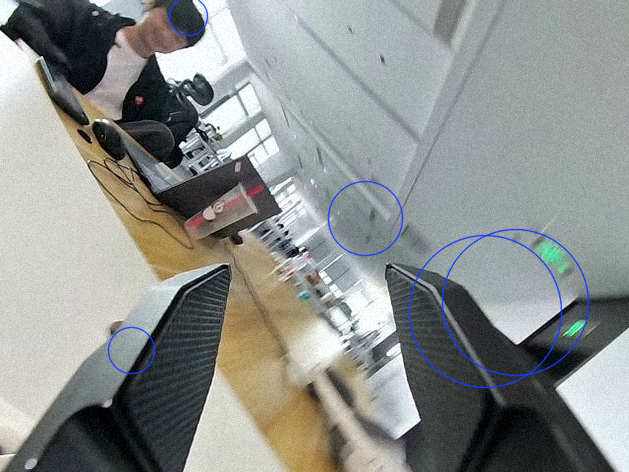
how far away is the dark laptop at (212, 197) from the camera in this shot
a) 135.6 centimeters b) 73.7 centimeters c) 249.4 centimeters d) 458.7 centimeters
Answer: b)
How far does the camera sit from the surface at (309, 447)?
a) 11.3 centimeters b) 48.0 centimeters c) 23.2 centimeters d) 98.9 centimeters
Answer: b)
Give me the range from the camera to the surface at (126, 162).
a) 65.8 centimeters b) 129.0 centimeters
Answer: a)
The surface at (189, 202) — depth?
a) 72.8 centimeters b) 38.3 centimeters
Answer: a)
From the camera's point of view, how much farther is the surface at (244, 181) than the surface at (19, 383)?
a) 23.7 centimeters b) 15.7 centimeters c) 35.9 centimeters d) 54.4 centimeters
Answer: d)
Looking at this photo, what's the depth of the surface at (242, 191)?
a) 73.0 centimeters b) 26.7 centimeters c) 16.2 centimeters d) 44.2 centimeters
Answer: a)
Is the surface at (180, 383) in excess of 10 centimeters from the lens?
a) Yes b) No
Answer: b)
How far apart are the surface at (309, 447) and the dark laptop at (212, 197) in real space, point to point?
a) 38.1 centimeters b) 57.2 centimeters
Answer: b)
